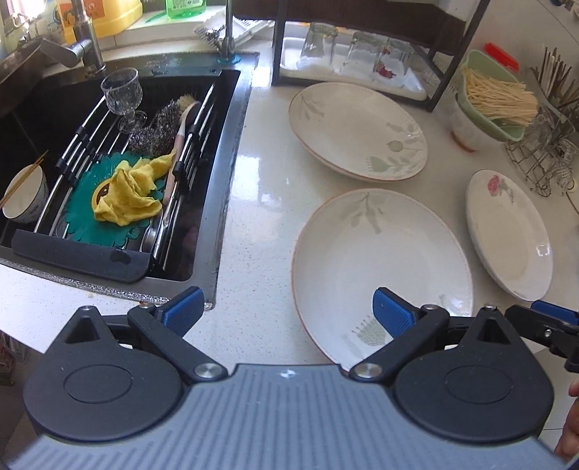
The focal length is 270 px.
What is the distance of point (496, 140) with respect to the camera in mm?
314

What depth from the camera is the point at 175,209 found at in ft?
1.05

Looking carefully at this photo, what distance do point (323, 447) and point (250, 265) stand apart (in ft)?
0.71

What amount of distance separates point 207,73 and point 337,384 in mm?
470

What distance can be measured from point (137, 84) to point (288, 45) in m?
0.28

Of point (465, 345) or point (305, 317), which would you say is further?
point (305, 317)

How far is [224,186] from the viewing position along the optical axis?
11.36 inches

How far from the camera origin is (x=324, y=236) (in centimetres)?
24.5

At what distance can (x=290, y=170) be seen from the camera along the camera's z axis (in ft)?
1.01

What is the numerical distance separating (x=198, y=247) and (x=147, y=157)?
233 mm

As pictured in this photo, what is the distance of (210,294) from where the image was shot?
9.16 inches

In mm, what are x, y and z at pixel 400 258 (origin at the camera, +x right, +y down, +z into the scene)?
(114, 32, 264)

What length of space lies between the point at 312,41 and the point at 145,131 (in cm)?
31.5

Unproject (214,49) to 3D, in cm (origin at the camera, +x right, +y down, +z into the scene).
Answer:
(-14.4, -34.3, 43.0)

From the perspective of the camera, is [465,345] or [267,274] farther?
[267,274]

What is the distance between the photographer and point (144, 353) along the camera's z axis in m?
0.06

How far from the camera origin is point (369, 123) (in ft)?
1.19

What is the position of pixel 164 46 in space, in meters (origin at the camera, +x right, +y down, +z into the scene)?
(-0.264, -0.381, 0.436)

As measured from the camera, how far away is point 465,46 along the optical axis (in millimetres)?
287

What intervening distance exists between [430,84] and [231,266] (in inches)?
18.98

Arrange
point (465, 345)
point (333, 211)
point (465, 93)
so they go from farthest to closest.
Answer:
point (465, 93), point (333, 211), point (465, 345)

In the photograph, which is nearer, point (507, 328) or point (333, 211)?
point (507, 328)

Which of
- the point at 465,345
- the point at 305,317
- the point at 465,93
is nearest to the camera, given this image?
the point at 465,345
